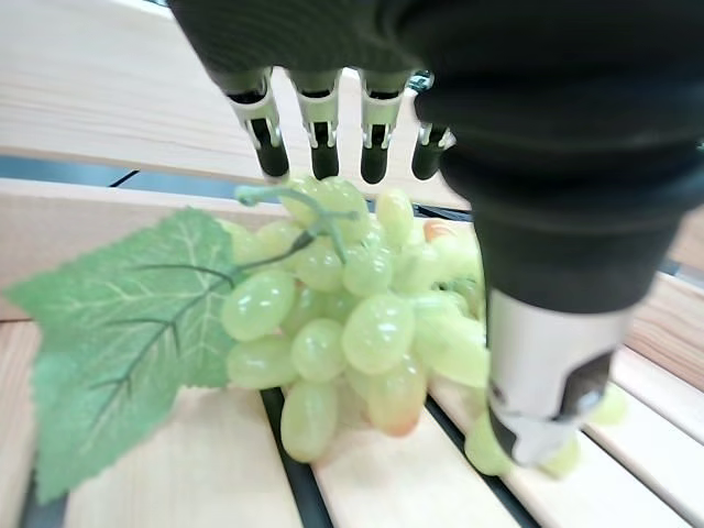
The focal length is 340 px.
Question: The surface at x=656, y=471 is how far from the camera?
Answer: Around 14.7 cm.

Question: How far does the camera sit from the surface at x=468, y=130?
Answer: Around 5.1 cm.

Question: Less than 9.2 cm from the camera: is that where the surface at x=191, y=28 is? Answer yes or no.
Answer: Yes.

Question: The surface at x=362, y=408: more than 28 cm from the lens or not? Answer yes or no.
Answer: No.

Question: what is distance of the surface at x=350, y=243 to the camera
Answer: Around 14.8 cm.

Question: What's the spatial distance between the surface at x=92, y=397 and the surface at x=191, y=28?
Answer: Around 11.7 cm.

